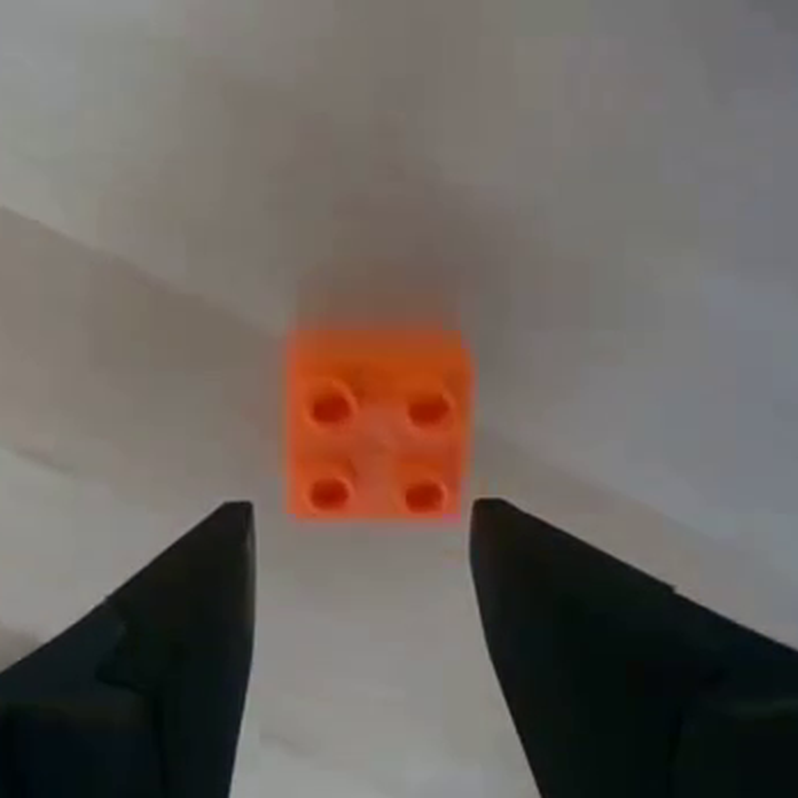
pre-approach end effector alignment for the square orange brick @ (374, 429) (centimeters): 0.4 right, 0.7 up
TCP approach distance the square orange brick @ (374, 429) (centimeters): 2.6
